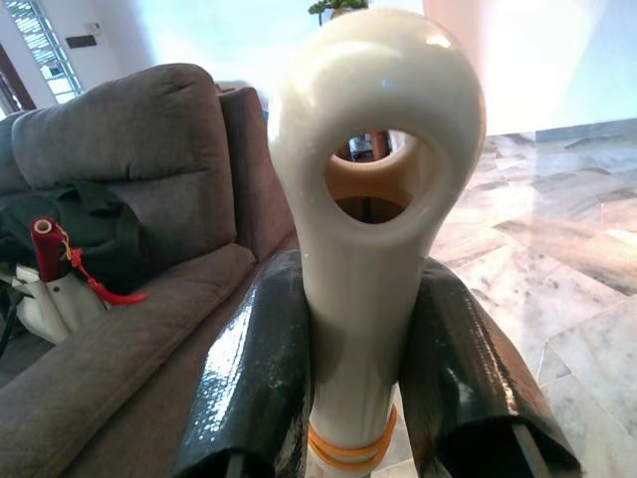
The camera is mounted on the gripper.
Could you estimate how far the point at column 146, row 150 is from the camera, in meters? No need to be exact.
0.87
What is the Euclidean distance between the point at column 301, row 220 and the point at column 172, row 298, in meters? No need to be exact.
0.80
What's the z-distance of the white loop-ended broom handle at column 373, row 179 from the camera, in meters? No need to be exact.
0.07
